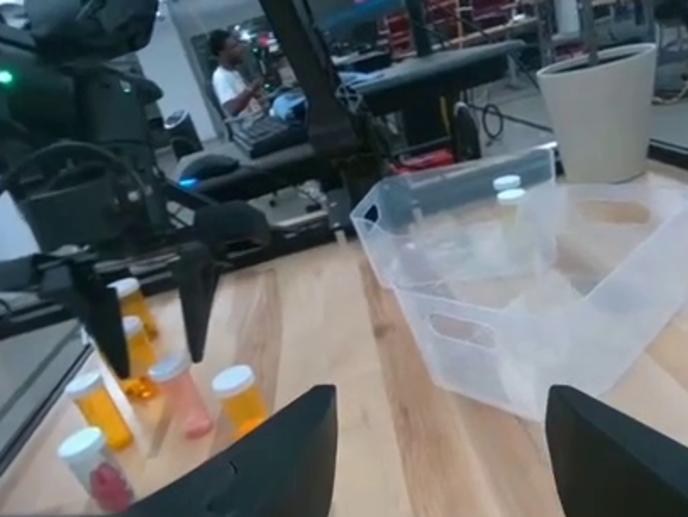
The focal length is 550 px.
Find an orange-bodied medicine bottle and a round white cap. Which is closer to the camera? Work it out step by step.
Orange-bodied medicine bottle: pixel (85, 390), depth: about 42.4 cm
Round white cap: pixel (236, 378), depth: about 36.0 cm
Compare the depths: 36.0 < 42.4
Answer: round white cap
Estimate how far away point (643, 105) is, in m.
0.638
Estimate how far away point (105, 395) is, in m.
0.438
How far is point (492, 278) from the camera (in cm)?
53.4
